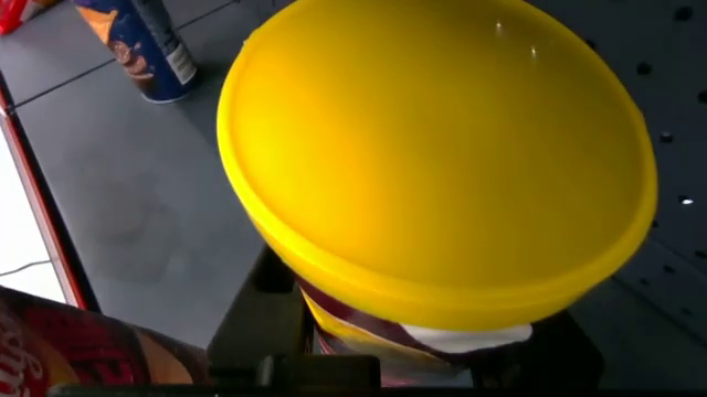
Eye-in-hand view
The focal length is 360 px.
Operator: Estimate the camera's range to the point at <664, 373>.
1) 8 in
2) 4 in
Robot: 1
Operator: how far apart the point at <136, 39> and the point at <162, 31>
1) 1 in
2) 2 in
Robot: 1
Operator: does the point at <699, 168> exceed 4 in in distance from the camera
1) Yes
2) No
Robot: 1
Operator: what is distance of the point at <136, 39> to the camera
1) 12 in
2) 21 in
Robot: 1
